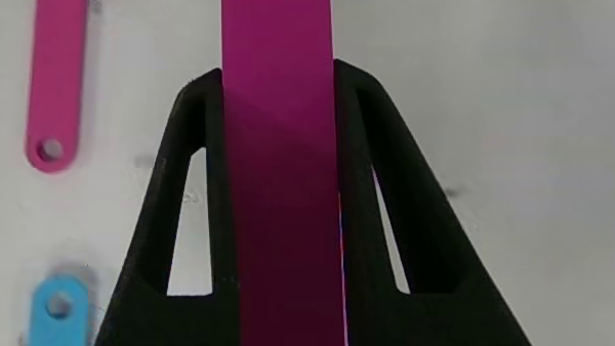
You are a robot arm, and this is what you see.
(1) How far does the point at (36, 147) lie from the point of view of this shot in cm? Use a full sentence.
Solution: The camera sees the point at (36, 147) at a depth of 23.0 cm.
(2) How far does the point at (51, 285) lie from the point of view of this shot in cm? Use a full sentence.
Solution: The camera sees the point at (51, 285) at a depth of 22.2 cm.
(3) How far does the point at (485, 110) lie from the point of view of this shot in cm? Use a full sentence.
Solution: The camera sees the point at (485, 110) at a depth of 25.6 cm.
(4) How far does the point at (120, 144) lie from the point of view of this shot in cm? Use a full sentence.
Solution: The camera sees the point at (120, 144) at a depth of 23.9 cm.
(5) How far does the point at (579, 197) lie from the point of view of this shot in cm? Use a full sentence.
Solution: The camera sees the point at (579, 197) at a depth of 25.8 cm.
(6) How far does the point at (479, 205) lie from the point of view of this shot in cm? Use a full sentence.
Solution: The camera sees the point at (479, 205) at a depth of 25.3 cm.
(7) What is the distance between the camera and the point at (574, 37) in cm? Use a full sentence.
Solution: Measured from the camera, the point at (574, 37) is 26.2 cm away.
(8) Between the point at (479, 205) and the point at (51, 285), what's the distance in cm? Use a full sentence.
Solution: In the real scene, the point at (479, 205) and the point at (51, 285) are separated by 15.4 cm, point to point.
